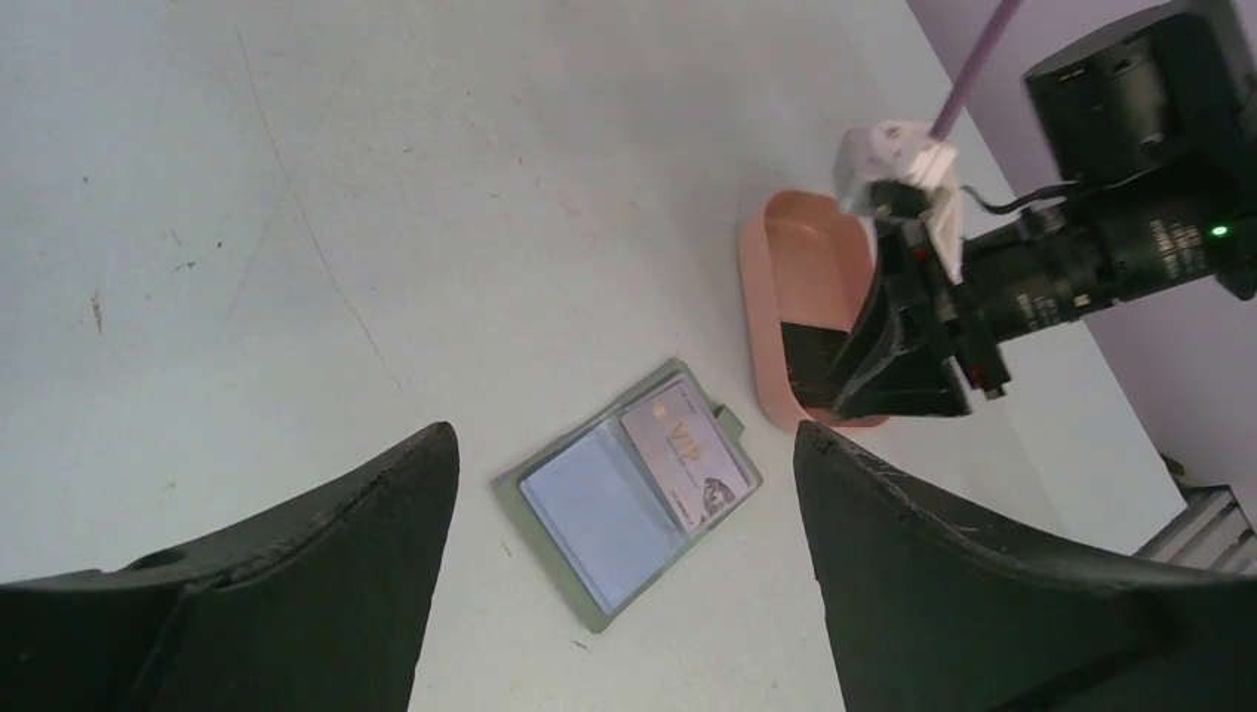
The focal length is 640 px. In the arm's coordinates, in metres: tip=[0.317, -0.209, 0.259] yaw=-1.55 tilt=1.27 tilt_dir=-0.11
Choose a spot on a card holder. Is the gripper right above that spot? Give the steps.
Card holder: at (583, 500)
Spot straight below the gripper: (469, 536)
Error right in the image: about 0.066 m
Error up in the image: about 0.023 m
Image right, in the arm's axes = (cos(yaw), sin(yaw)) = (cos(-1.55), sin(-1.55)) = (0.021, -1.000)
Image up, in the arm's axes = (-sin(yaw), cos(yaw)) = (1.000, 0.021)
Move = error right * image right + error up * image up = 0.066 * (0.021, -1.000) + 0.023 * (1.000, 0.021) = (0.024, -0.066) m
New position = tip + move = (0.317, -0.209) + (0.024, -0.066) = (0.341, -0.275) m
Length of the move = sqrt(0.024^2 + (-0.066)^2) = 0.070 m
Lined up (within 0.02 m)? 0.070 >= 0.02, so no
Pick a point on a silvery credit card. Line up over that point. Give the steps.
Silvery credit card: at (669, 423)
Spot straight below the gripper: (469, 536)
Error right in the image: about 0.123 m
Error up in the image: about 0.075 m
Image right, in the arm's axes = (cos(yaw), sin(yaw)) = (cos(-1.55), sin(-1.55)) = (0.021, -1.000)
Image up, in the arm's axes = (-sin(yaw), cos(yaw)) = (1.000, 0.021)
Move = error right * image right + error up * image up = 0.123 * (0.021, -1.000) + 0.075 * (1.000, 0.021) = (0.078, -0.121) m
New position = tip + move = (0.317, -0.209) + (0.078, -0.121) = (0.395, -0.330) m
Length of the move = sqrt(0.078^2 + (-0.121)^2) = 0.144 m
Lined up already (within 0.02 m)? 0.144 >= 0.02, so no
